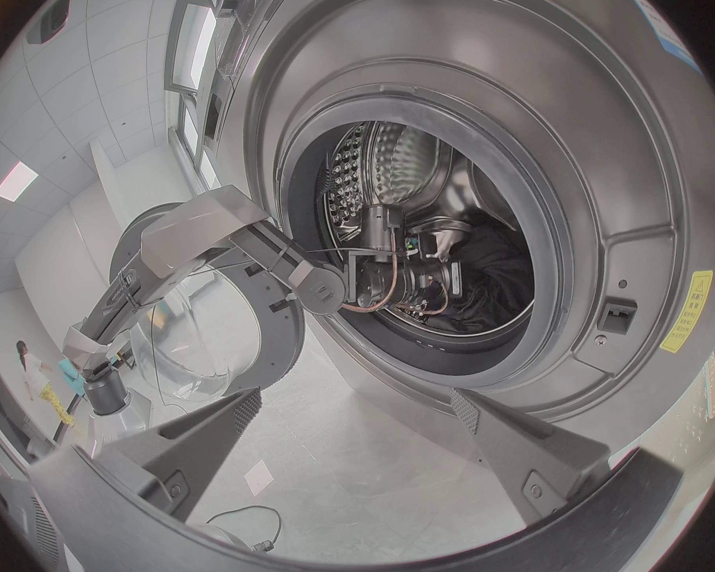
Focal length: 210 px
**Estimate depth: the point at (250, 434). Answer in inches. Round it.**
It's roughly 23 in from the lens.

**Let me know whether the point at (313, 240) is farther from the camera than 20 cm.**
Yes

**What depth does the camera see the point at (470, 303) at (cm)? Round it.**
I'd estimate 28 cm.

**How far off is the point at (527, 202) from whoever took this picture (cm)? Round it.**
8 cm from the camera.

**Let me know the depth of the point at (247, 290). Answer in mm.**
Somewhere near 326 mm.

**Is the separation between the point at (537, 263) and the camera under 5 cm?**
No

